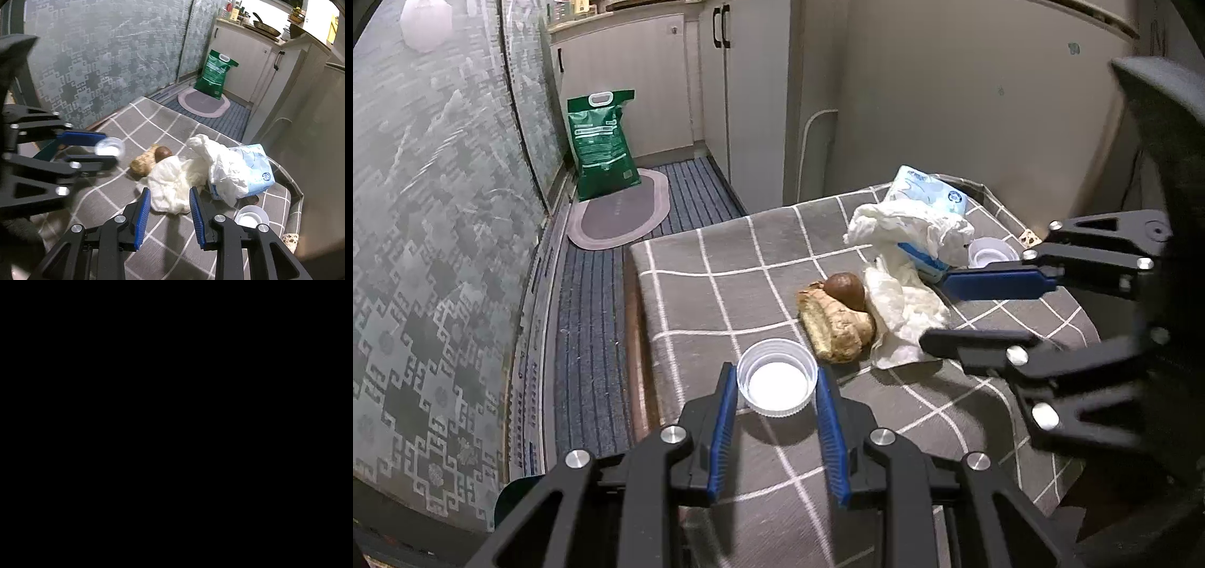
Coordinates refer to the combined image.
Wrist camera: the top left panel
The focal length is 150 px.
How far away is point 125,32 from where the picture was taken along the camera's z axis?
18.24 inches

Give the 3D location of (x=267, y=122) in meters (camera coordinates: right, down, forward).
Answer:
(0.340, -0.068, 0.449)

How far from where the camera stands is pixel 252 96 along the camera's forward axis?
1.196 m

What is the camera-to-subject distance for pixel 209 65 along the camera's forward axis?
1.167m

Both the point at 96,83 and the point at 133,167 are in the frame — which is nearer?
the point at 133,167

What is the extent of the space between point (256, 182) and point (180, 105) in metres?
1.001

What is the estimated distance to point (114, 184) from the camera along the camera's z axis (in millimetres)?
137

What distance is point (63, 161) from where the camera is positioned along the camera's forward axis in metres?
0.096

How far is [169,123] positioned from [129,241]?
0.172 m

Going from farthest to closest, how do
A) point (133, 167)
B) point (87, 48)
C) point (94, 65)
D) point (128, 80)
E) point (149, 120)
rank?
point (128, 80)
point (94, 65)
point (87, 48)
point (149, 120)
point (133, 167)

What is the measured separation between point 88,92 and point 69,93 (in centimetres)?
9.1

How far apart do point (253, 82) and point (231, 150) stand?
50.13 inches

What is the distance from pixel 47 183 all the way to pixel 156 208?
0.318 feet

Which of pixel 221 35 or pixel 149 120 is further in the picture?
pixel 221 35

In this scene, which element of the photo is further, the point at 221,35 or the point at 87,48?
the point at 221,35

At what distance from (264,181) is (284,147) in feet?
1.150

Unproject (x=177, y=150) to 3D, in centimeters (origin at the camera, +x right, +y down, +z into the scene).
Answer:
(0.7, 1.4, 19.1)

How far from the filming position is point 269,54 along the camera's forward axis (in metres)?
0.873

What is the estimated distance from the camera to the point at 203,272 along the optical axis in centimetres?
8.5

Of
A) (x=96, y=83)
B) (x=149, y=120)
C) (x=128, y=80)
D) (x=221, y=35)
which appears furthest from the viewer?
(x=221, y=35)

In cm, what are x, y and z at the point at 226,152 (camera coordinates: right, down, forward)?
(5.5, 1.3, 14.4)

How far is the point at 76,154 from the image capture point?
5.67 inches

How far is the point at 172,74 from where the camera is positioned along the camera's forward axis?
3.160 ft
